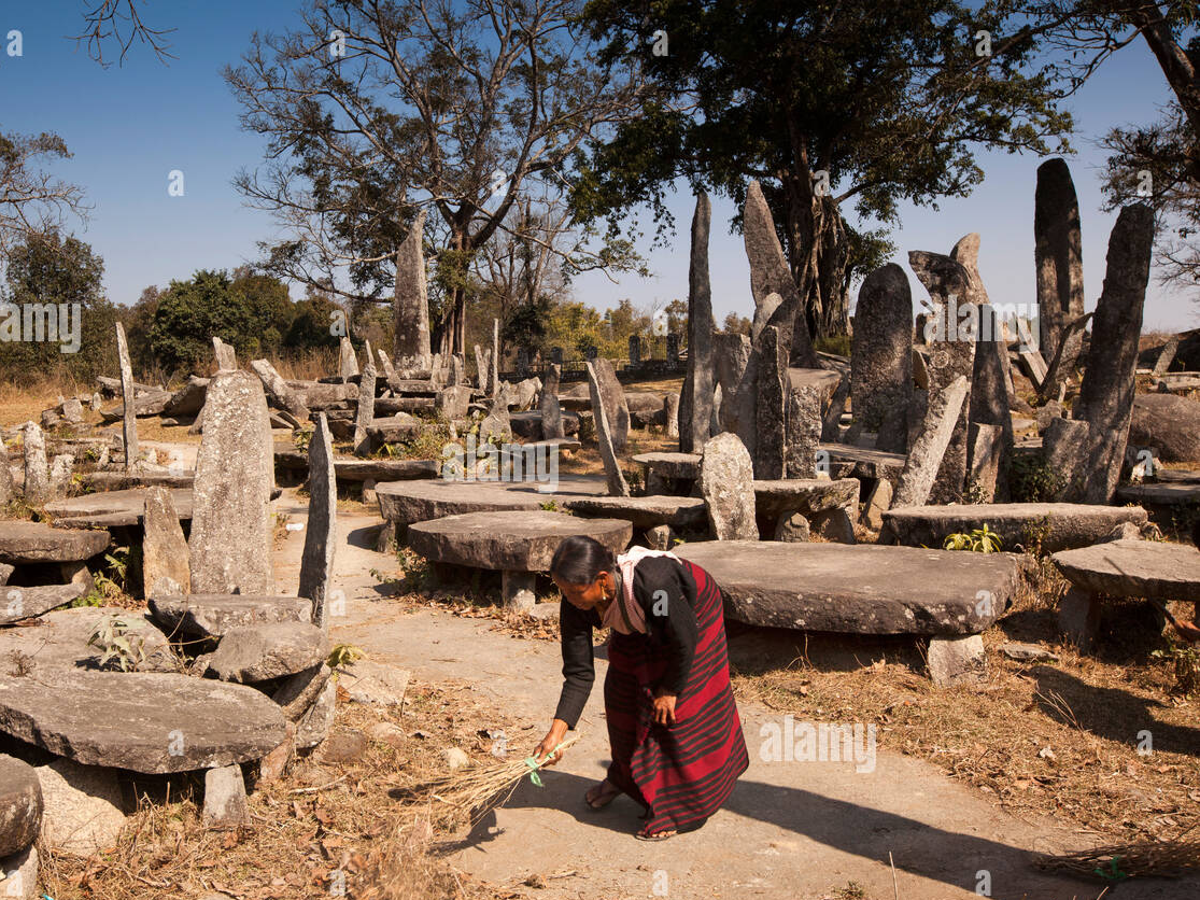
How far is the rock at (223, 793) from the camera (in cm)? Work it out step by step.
Endpoints: (226, 766), (226, 829)
True span ≈ 24.9 cm
Apparent span = 829 − 766 = 63 px
Focal length ≈ 950 px
Distance from the camera = focal length × true span / apparent span = 950 × 24.9 / 63 = 375.5 cm
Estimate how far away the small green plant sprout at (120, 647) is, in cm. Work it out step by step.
Endpoints: (87, 643), (143, 643)
True span ≈ 25.6 cm
Apparent span = 143 − 87 = 56 px
Distance from the camera = focal length × true span / apparent span = 950 × 25.6 / 56 = 434.3 cm
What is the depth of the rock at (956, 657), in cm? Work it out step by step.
Endpoints: (926, 660), (986, 660)
True span ≈ 33.6 cm
Apparent span = 986 − 926 = 60 px
Distance from the camera = focal length × true span / apparent span = 950 × 33.6 / 60 = 532.0 cm
